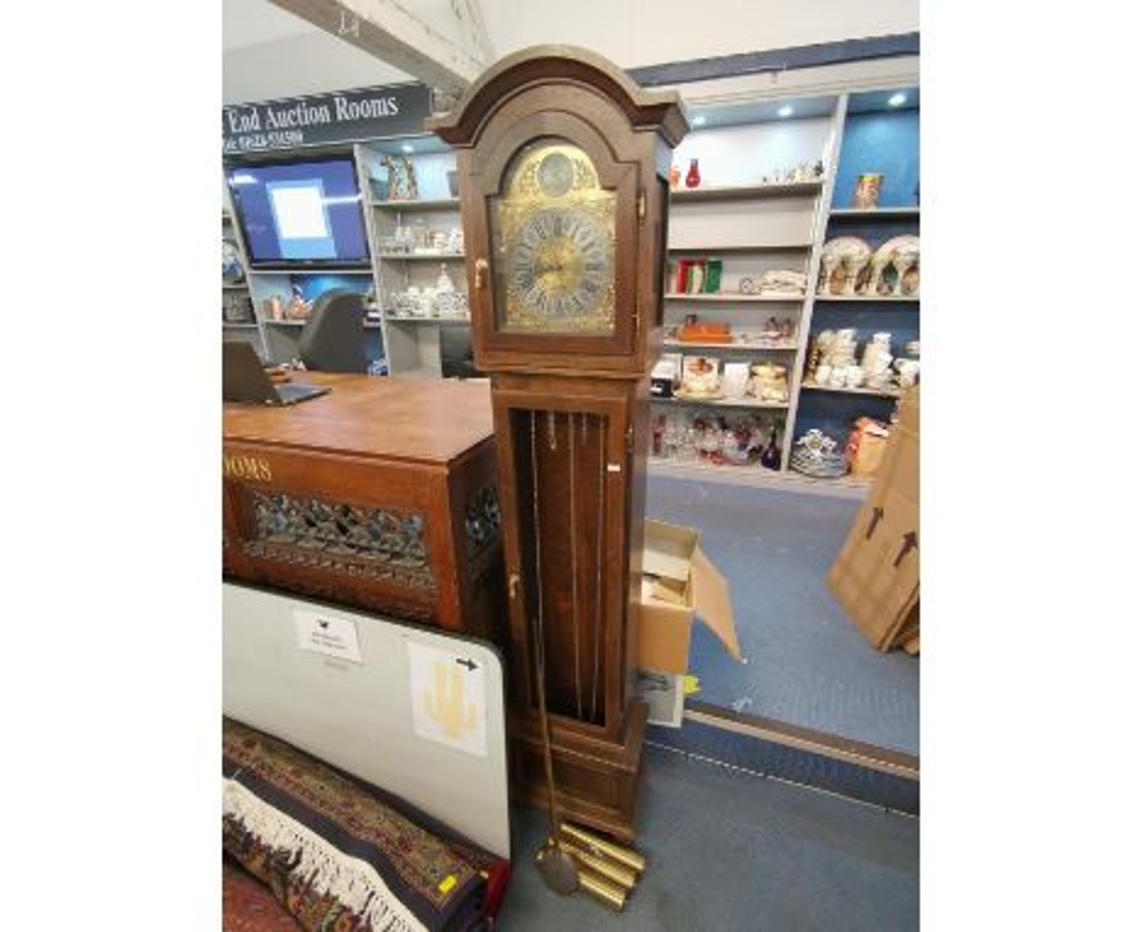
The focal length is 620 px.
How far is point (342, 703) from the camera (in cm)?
144.7
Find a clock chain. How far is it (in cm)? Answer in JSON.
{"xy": [574, 555], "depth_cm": 130.5}
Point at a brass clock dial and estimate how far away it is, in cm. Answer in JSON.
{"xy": [555, 245], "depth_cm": 105.0}
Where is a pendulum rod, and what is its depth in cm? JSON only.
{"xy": [538, 625], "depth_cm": 138.6}
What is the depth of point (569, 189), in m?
1.018
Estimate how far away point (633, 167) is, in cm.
96.1
